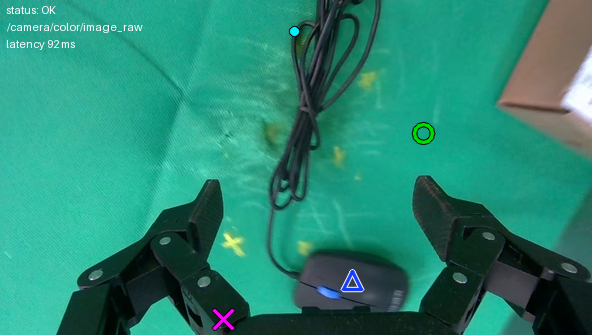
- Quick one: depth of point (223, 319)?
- 0.07 meters
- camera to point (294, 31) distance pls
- 0.19 meters
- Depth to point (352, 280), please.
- 0.25 meters
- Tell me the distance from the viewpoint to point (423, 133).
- 0.24 meters
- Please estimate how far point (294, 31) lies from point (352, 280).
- 0.19 meters
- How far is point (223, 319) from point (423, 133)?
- 0.22 meters
